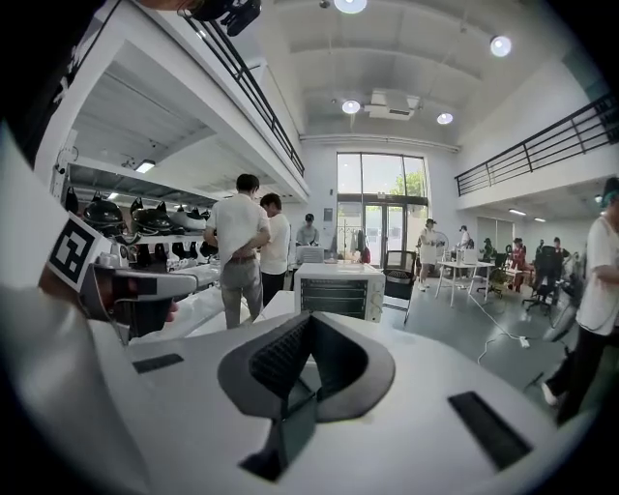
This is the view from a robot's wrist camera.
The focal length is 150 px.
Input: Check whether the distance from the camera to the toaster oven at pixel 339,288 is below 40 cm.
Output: No
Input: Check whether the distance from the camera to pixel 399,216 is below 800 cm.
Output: Yes
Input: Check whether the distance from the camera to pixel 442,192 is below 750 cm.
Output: Yes
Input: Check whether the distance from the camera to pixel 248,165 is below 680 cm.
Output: Yes
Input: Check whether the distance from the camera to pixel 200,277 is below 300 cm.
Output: Yes
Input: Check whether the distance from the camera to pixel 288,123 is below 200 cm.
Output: No
